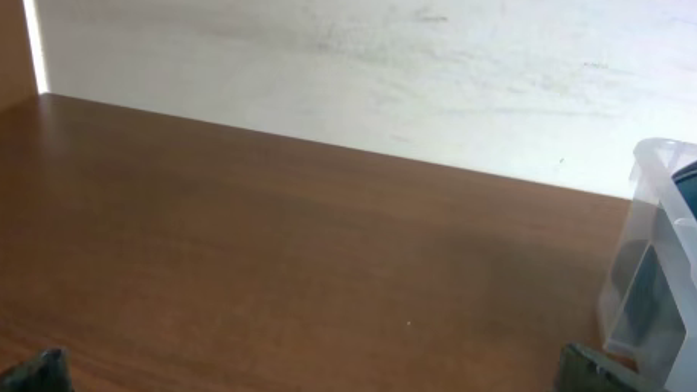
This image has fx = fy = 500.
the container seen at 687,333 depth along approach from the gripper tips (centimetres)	12.4
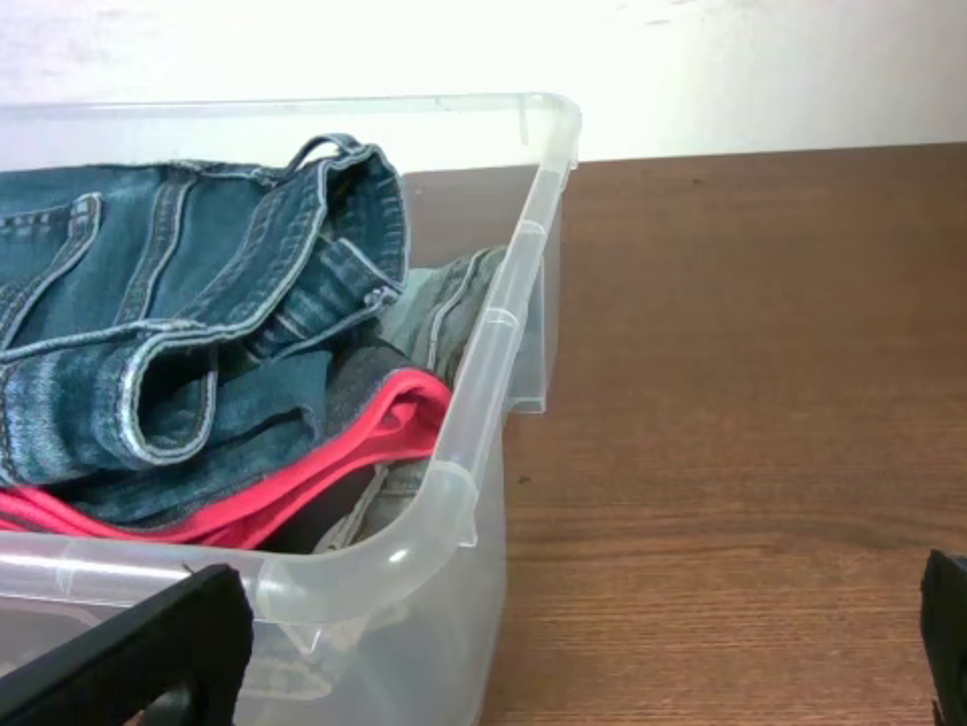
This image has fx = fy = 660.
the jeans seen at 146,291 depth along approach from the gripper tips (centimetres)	17.9
